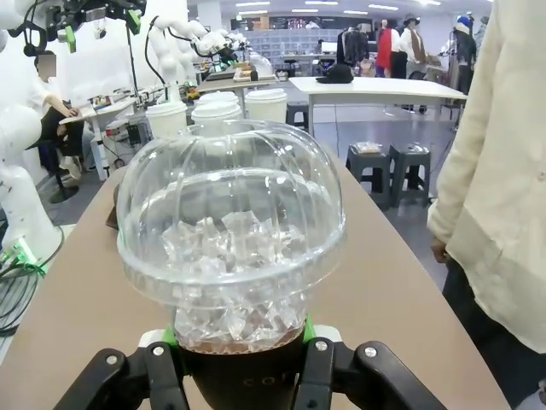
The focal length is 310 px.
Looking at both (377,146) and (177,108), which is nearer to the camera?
(177,108)

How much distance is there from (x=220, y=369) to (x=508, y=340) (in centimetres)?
50.5

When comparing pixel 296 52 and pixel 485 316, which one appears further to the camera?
pixel 296 52

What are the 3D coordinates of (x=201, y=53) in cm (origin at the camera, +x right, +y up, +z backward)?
(-55.2, 122.8, -212.4)

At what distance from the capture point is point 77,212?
2459 millimetres

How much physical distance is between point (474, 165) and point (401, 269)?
0.906 feet

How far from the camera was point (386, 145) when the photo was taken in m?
3.24

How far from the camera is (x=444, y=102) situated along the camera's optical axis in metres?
1.71

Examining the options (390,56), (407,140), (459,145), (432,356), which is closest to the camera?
(432,356)

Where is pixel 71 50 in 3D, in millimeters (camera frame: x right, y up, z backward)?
(-253, 202, -289)

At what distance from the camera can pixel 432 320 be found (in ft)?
1.04

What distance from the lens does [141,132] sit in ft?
7.24

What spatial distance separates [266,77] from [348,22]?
4367 mm

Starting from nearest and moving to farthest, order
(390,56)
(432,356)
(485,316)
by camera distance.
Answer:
(432,356), (485,316), (390,56)

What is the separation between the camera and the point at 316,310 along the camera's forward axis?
0.35 meters

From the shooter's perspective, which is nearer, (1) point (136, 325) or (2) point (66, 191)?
(1) point (136, 325)

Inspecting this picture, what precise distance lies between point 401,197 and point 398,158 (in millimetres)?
314

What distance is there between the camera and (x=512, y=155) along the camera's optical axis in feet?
1.12

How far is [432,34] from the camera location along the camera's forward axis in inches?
199.97

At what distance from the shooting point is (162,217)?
0.304 ft

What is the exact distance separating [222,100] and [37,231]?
1.927 feet

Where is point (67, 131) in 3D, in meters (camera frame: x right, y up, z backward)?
(-2.005, 0.789, -2.479)

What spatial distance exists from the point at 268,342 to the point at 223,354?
0.049 ft
